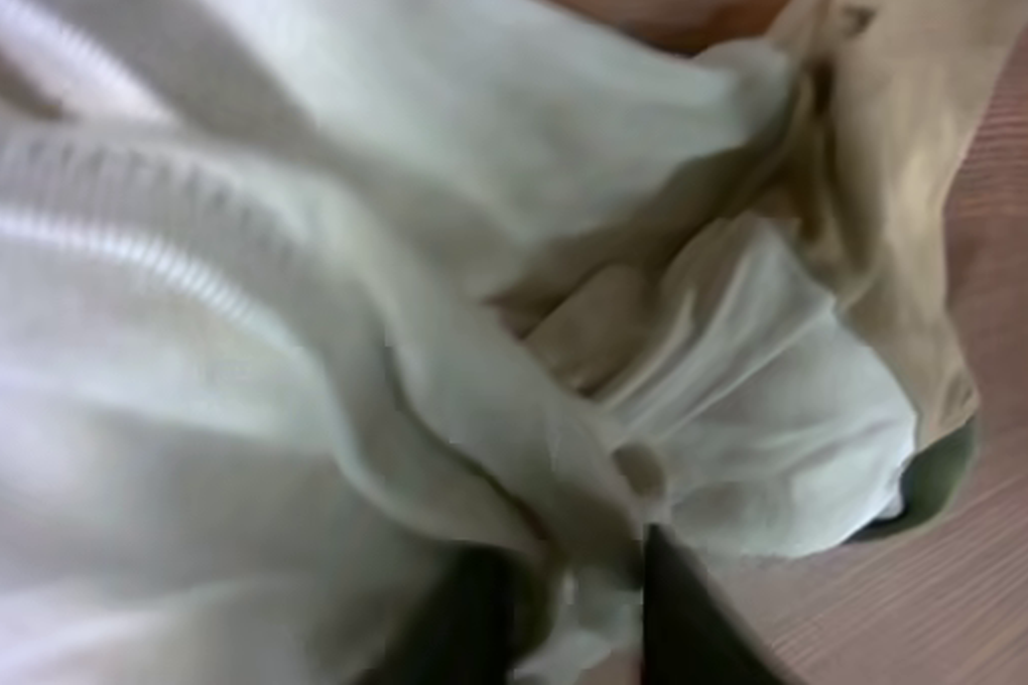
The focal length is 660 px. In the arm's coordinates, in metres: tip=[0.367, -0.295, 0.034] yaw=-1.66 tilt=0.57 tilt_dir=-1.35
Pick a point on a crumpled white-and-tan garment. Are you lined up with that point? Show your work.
Crumpled white-and-tan garment: pixel (297, 305)
Going straight down, the gripper lands at: (519, 499)
Gap right in the picture ≈ -0.029 m
Gap up in the picture ≈ 0.034 m
Picture right, in the arm's axes = (cos(yaw), sin(yaw)) = (cos(-1.66), sin(-1.66)) = (-0.089, -0.996)
Picture up, in the arm's axes = (-sin(yaw), cos(yaw)) = (0.996, -0.089)
Move = gap right · picture right + gap up · picture up = -0.029 · (-0.089, -0.996) + 0.034 · (0.996, -0.089) = (0.036, 0.026) m
New position = tip + move = (0.367, -0.295) + (0.036, 0.026) = (0.403, -0.269) m
Distance to move = √(0.036² + 0.026²) = 0.044 m
Lined up (within 0.02 m)? 0.044 ≥ 0.02, so no
